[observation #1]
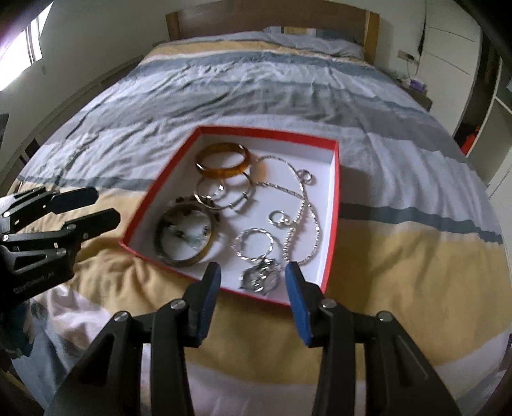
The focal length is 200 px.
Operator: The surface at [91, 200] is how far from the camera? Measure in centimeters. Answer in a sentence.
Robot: The z-distance from the camera to the surface at [91, 200] is 14.7 centimetres.
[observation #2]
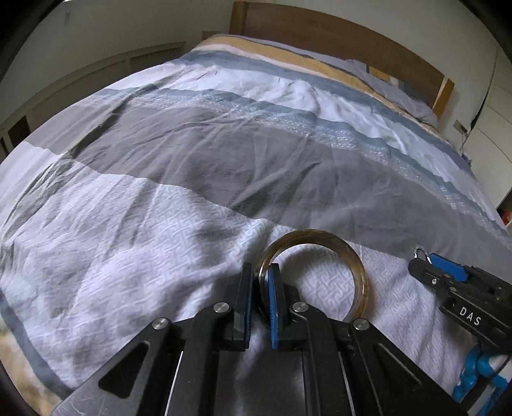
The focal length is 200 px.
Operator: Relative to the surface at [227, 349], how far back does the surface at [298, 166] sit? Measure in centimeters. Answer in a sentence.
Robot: Seen from the camera, the surface at [298, 166] lies further off than the surface at [227, 349] by about 13.1 centimetres.
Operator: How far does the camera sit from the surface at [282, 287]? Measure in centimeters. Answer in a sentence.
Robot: The depth at the surface at [282, 287] is 9.5 centimetres.
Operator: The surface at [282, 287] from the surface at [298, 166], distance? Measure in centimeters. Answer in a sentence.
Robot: The surface at [282, 287] and the surface at [298, 166] are 13.8 centimetres apart.
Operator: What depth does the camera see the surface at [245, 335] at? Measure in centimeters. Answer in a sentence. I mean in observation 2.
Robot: The depth at the surface at [245, 335] is 6.7 centimetres.
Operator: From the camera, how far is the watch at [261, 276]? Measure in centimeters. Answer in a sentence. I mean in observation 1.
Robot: The depth at the watch at [261, 276] is 17.4 centimetres.
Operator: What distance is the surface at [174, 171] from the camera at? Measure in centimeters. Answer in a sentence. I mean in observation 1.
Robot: The surface at [174, 171] is at a depth of 24.0 centimetres.
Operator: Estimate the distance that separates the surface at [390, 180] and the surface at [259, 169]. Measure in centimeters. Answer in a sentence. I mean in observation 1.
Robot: The estimated distance from the surface at [259, 169] to the surface at [390, 180] is 19.2 centimetres.
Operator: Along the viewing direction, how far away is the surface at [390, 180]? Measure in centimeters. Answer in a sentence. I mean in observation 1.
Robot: Relative to the camera, the surface at [390, 180] sits at a depth of 22.7 centimetres.
